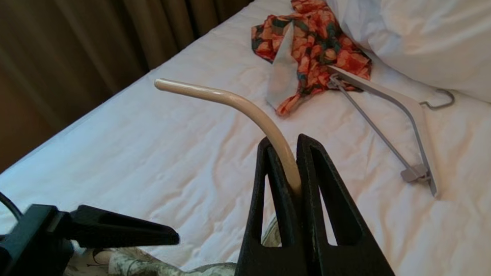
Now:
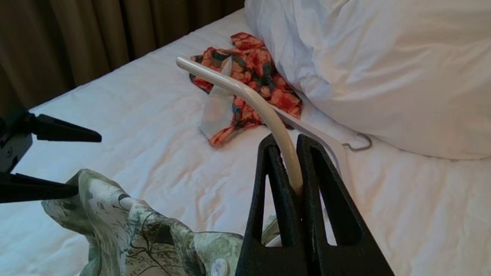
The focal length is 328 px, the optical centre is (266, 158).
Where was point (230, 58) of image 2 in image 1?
[291, 24]
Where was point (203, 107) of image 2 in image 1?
[268, 78]
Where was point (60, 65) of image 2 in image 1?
[135, 53]
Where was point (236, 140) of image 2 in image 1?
[302, 108]
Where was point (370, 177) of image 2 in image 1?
[453, 137]
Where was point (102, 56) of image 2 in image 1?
[169, 38]
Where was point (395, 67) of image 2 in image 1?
[482, 6]
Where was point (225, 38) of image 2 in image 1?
[285, 4]
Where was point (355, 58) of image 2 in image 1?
[431, 3]
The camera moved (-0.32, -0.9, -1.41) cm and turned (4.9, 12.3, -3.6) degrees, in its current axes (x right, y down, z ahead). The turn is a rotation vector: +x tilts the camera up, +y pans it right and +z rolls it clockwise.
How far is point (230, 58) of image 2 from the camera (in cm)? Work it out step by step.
In image 1: (291, 24)
Lens distortion: small
With the camera's turn undone = (291, 24) rotated by (-4.9, -12.3, 3.6) degrees = (228, 55)
Parallax in y = 55 - 58 = -3 px, too small to triangulate
Depth by eye ≈ 95.0 cm
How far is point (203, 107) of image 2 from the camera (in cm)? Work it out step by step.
In image 1: (268, 78)
Lens distortion: small
With the camera's turn undone = (268, 78) rotated by (-4.9, -12.3, 3.6) degrees = (201, 104)
Parallax in y = 104 - 107 = -3 px, too small to triangulate
Depth by eye ≈ 90.9 cm
